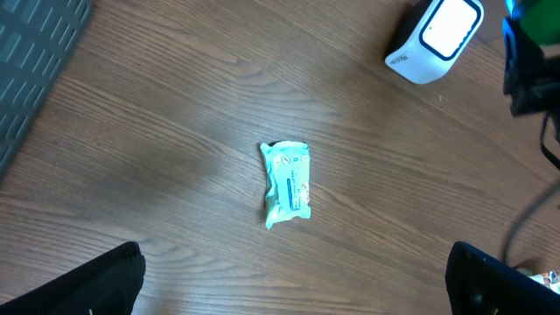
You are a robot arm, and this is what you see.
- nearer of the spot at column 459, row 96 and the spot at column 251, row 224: the spot at column 251, row 224
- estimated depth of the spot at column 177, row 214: 0.405 m
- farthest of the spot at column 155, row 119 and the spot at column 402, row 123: the spot at column 402, row 123
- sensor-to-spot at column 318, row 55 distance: 0.449 m
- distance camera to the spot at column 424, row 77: 0.468 m
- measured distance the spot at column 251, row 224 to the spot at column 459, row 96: 0.449 m
